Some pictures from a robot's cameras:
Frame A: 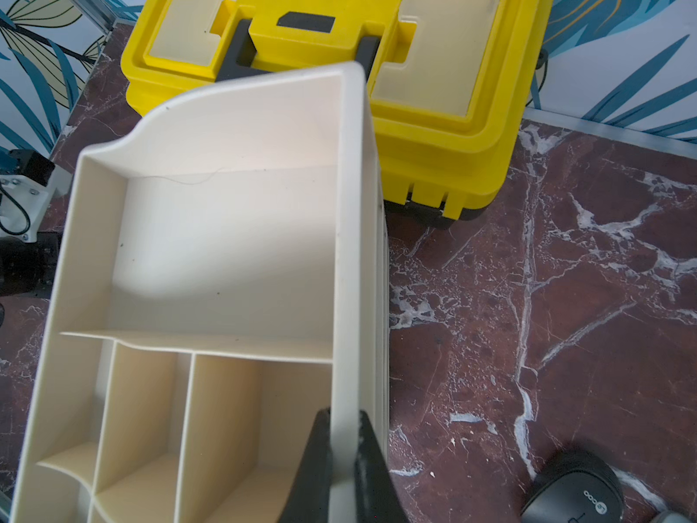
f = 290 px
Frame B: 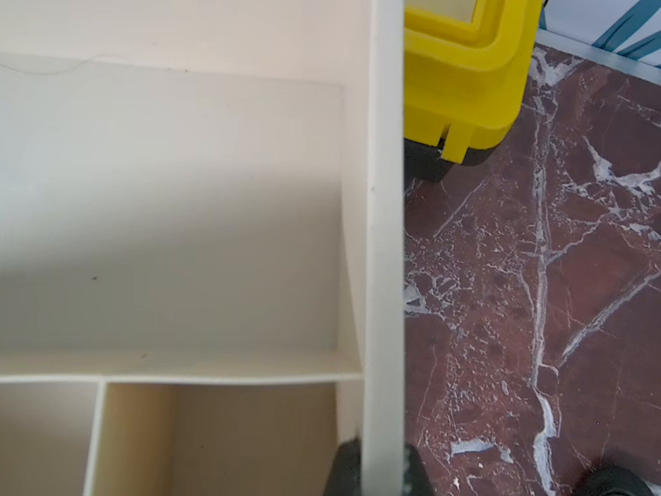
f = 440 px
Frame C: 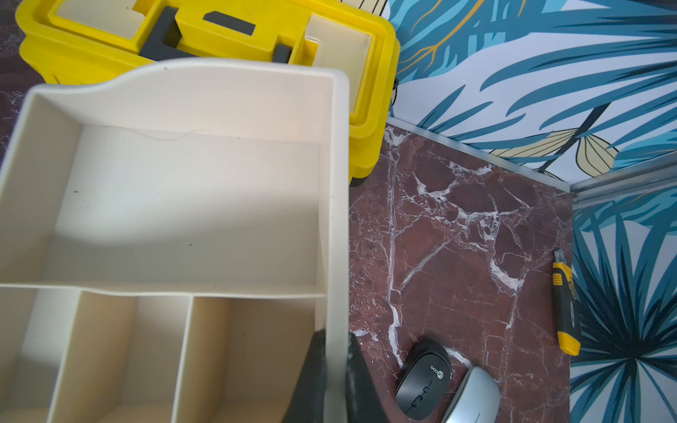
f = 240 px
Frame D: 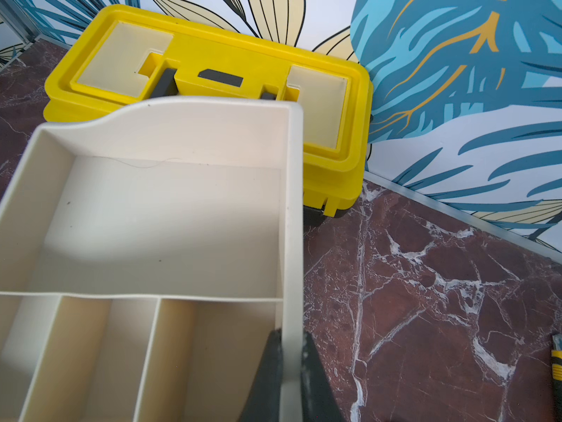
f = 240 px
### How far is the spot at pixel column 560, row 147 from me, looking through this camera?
28.6 centimetres.

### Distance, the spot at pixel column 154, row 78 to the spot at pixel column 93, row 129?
13.9 centimetres.

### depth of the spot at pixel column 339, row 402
32.5 centimetres.

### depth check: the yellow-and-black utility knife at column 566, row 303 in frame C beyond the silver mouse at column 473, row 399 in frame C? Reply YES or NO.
YES.

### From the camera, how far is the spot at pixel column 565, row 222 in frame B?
37.4 centimetres.

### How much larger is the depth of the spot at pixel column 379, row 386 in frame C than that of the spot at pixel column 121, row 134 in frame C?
19.6 centimetres.

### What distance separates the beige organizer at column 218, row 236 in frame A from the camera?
15.8 centimetres.

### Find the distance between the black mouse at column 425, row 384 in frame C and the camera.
33.1 centimetres.

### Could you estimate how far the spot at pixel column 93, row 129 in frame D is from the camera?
15.3 centimetres.

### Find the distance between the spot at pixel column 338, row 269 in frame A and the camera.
8.7 centimetres.

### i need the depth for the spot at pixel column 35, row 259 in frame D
15.0 centimetres.

